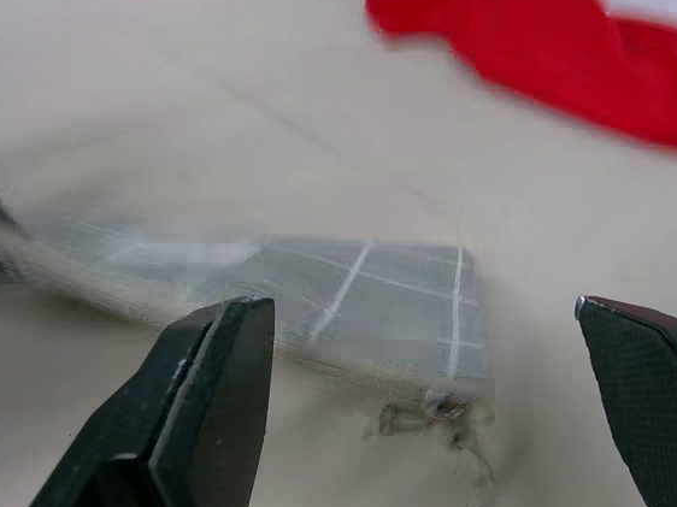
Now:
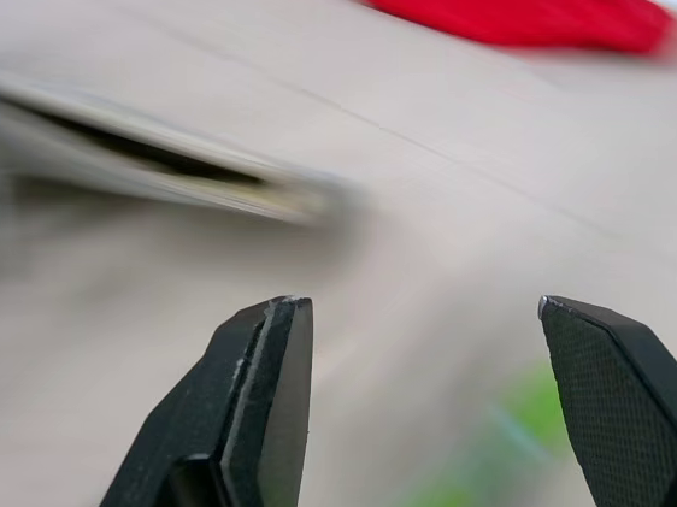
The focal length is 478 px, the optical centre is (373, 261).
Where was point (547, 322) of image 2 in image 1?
on the gripper
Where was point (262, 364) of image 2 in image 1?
on the gripper
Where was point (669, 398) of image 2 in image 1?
on the gripper
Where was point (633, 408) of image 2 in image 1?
on the gripper
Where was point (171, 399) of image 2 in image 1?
on the gripper
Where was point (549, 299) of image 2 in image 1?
on the gripper
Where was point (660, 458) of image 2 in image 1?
on the gripper
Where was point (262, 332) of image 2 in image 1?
on the gripper
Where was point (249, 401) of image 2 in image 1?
on the gripper
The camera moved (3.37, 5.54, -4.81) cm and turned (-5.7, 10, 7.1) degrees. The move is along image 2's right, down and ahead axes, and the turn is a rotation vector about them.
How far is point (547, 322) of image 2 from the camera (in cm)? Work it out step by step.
In image 1: it moves with the camera, so can't triangulate
Depth: about 10.2 cm
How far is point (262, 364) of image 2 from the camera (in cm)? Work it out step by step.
In image 1: it moves with the camera, so can't triangulate
Depth: about 6.8 cm
